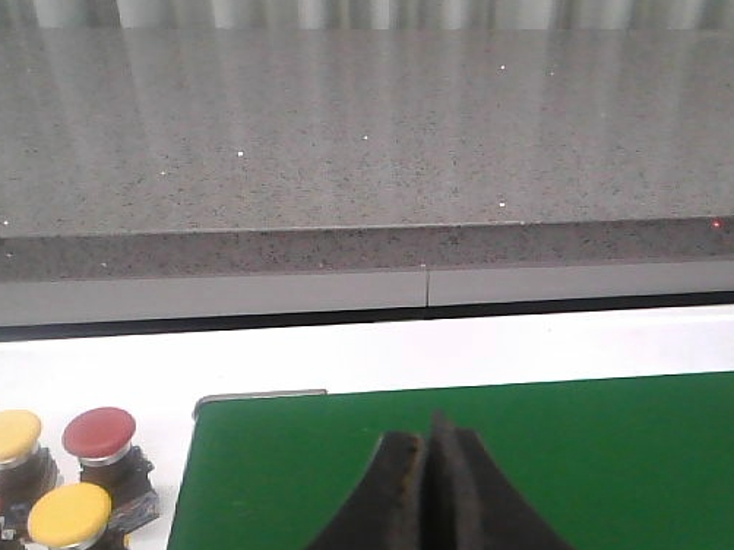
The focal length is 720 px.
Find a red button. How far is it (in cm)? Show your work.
Location: (101, 432)
Edge pixels: (65, 432), (133, 432)
Size in pixels = 133 - 65 = 68 px
Physical size: about 3.7 cm
Distance from the camera = focal length * physical size / size in pixels = 720 * 3.7 / 68 = 39.2 cm
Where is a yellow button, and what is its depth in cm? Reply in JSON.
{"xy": [69, 517], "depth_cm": 36.0}
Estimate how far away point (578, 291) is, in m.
0.640
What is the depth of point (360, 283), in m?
0.609
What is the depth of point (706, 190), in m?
0.633
